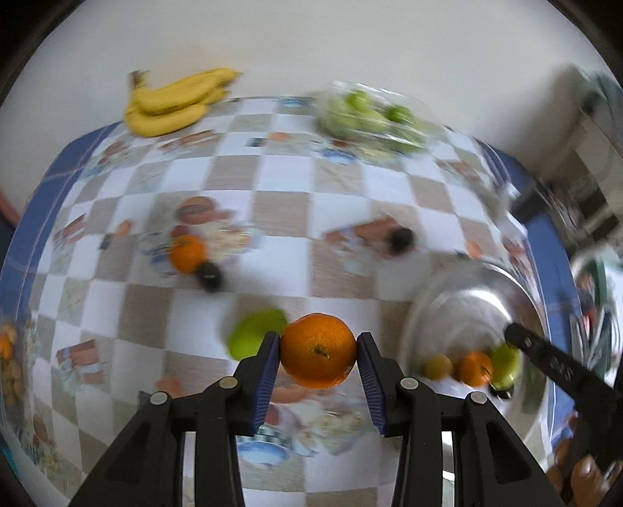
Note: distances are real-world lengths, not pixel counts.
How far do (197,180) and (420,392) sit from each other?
30.6 centimetres

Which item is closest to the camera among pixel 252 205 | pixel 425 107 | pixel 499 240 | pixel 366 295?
pixel 366 295

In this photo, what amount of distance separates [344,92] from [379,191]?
8.13 inches

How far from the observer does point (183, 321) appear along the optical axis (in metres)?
0.20

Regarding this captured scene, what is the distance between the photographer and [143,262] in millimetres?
211

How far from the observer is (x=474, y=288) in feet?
0.75

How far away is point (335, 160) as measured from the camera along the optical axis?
0.944 feet

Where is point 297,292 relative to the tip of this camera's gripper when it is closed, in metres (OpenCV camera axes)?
(-0.016, -0.019, 0.087)

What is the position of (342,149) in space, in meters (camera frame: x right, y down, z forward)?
(0.038, -0.173, 0.299)

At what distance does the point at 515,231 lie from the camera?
0.27 metres

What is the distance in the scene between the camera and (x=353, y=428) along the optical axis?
17.3 cm

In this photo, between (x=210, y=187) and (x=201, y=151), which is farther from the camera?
(x=201, y=151)

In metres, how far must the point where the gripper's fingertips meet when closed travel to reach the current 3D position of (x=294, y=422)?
0.10

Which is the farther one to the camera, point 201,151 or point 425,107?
point 425,107

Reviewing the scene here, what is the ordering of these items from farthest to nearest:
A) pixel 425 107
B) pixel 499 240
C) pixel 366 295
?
1. pixel 425 107
2. pixel 499 240
3. pixel 366 295

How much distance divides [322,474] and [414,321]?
0.16 m

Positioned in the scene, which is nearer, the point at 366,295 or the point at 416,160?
the point at 366,295

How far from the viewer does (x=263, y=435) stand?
0.16 metres

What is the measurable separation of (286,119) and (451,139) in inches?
12.50

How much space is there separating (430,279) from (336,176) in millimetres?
164

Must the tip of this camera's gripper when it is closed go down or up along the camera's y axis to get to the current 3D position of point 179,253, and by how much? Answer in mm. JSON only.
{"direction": "up", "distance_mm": 54}

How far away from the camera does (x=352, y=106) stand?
312 millimetres

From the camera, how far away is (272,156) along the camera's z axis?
28.1cm

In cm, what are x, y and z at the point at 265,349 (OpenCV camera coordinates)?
(-2.1, 3.2, 9.6)

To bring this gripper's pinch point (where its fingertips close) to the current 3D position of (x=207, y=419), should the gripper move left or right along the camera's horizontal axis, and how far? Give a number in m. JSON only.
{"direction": "left", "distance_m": 0.031}

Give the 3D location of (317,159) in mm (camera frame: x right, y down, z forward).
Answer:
(3, -149, 285)

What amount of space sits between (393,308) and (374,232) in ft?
0.28
